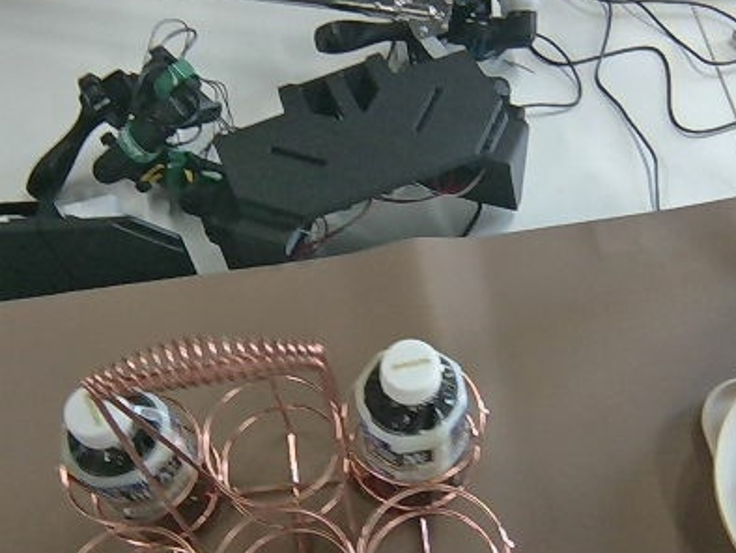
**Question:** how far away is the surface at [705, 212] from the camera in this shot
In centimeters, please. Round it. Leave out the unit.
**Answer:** 72

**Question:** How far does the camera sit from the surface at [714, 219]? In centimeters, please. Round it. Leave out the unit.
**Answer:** 72

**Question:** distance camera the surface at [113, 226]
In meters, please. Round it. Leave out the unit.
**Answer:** 0.69

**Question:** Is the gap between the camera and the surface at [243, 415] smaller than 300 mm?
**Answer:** no

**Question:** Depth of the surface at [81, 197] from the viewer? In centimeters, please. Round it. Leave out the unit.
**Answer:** 88

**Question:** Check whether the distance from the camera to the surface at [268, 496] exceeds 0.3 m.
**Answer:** yes

